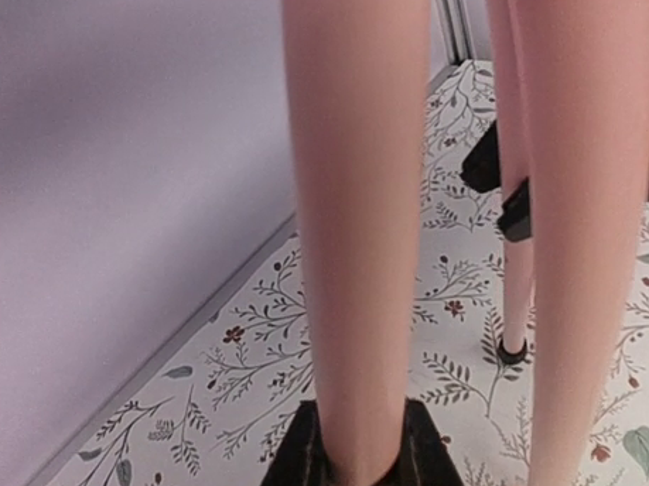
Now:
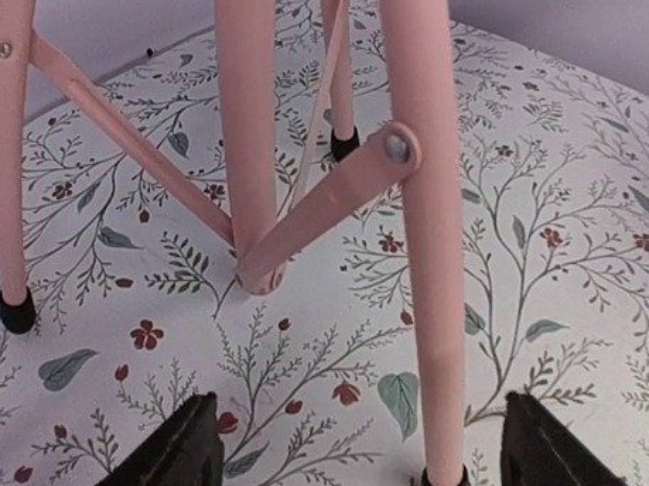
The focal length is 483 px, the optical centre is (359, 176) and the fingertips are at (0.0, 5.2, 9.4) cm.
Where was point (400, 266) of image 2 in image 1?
[620, 339]
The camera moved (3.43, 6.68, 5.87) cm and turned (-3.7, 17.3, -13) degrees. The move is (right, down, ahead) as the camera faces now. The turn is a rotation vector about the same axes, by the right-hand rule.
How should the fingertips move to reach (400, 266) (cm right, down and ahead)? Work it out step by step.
Match in image 1: (620, 339)
Lens distortion: too large to triangulate
Depth ≈ 26.3 cm
Right of the camera = (x − centre x) × depth / focal length = (400 − 359) × 26.3 / 483 = 2.2 cm
Down from the camera = (y − centre y) × depth / focal length = (266 − 176) × 26.3 / 483 = 4.9 cm
From the fingertips = (right, down, depth) − fingertips = (2.2, 4.9, 26.3) − (0.0, 5.2, 9.4) = (2.2, -0.3, 16.9) cm
Would closing now pinch that exact spot? no
